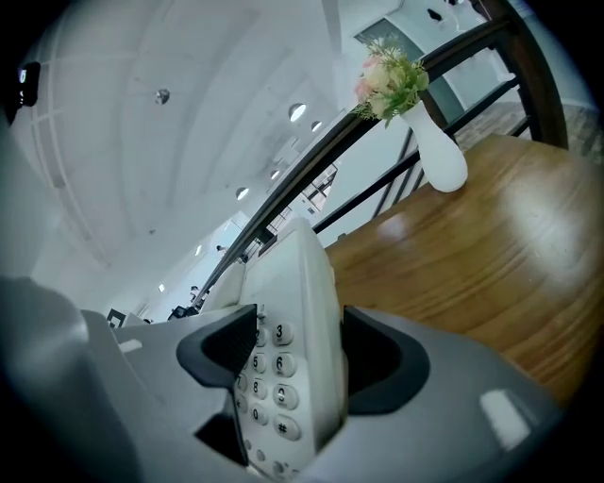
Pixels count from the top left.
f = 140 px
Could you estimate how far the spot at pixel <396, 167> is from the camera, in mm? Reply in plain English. The estimated depth of the spot at pixel <396, 167> from the camera is 473 millimeters.
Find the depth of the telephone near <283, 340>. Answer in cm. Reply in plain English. The depth of the telephone near <283, 340> is 7 centimeters.
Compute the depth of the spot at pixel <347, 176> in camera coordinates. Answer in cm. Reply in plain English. The spot at pixel <347, 176> appears at a camera distance of 178 centimeters.
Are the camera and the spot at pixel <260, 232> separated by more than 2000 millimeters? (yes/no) No.
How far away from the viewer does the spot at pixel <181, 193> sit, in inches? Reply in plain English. The camera sees the spot at pixel <181, 193> at a depth of 132 inches.
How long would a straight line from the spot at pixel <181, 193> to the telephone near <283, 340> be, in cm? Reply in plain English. The actual distance between the spot at pixel <181, 193> and the telephone near <283, 340> is close to 495 centimeters.
